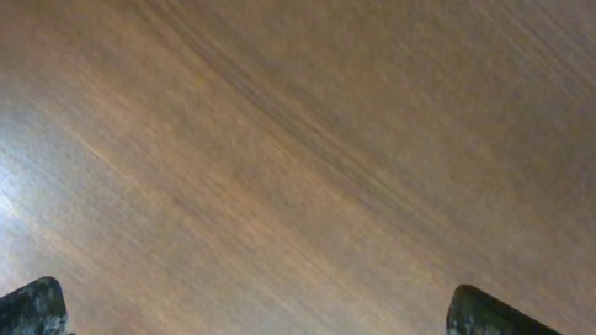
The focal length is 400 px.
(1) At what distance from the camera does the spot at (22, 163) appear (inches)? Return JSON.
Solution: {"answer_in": 11.5}
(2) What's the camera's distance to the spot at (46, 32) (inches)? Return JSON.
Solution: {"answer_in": 11.4}
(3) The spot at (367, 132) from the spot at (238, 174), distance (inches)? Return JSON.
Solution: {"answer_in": 4.2}
